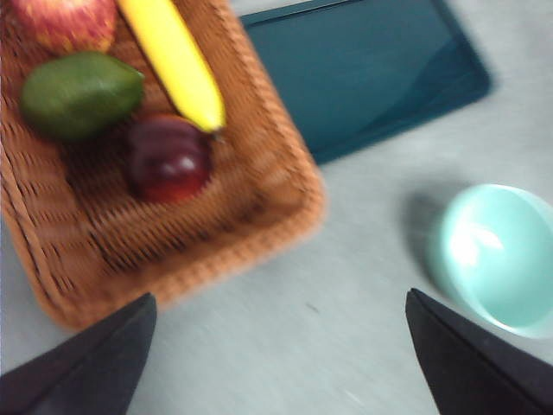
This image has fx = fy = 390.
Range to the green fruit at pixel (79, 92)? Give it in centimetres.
27.2 centimetres.
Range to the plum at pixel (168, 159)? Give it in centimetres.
26.1 centimetres.
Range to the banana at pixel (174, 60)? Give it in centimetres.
30.4 centimetres.
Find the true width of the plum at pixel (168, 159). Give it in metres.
0.056 metres.
